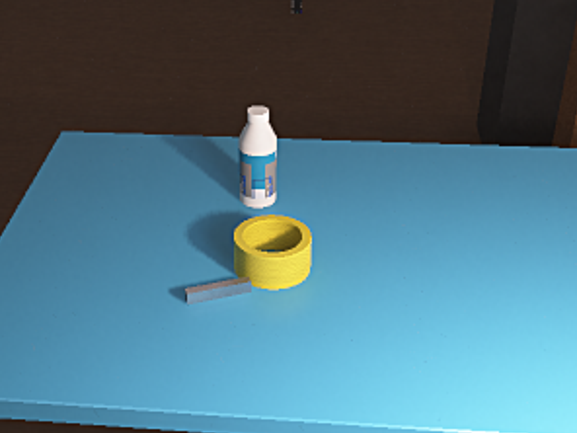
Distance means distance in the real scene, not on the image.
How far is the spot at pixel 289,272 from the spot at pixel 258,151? 206 millimetres
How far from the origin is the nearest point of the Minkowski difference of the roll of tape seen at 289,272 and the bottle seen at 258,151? 97 millimetres
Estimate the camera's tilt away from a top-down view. 58°
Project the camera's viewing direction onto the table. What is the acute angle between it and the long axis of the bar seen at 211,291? 69°
